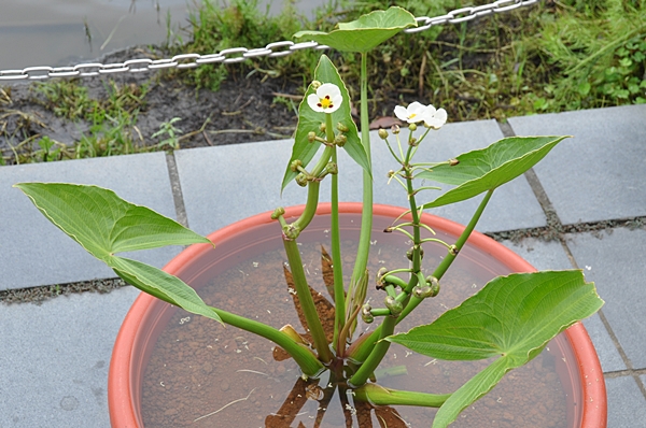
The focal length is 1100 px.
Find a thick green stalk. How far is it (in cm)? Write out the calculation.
Pixel: (367, 182)
Opposite edges: (356, 283), (365, 55)
Apparent size = √((365 - 356)² + (283 - 55)²) = 228 px
True size ≈ 20.4 cm
Depth = focal length × true size / apparent size = 1100 × 20.4 / 228 = 98.4 cm
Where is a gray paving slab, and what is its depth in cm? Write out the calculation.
Pixel: (266, 162)
Opposite edges: (182, 182), (524, 182)
Apparent size = 524 - 182 = 342 px
True size ≈ 44.2 cm
Depth = focal length × true size / apparent size = 1100 × 44.2 / 342 = 142.2 cm
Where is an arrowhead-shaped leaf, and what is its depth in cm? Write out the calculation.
Pixel: (118, 234)
Opposite edges: (22, 183), (218, 316)
Apparent size = √((218 - 22)² + (316 - 183)²) = 237 px
True size ≈ 18.7 cm
Depth = focal length × true size / apparent size = 1100 × 18.7 / 237 = 86.8 cm
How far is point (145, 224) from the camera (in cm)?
88.9
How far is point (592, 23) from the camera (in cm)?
171.5
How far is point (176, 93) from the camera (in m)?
1.644
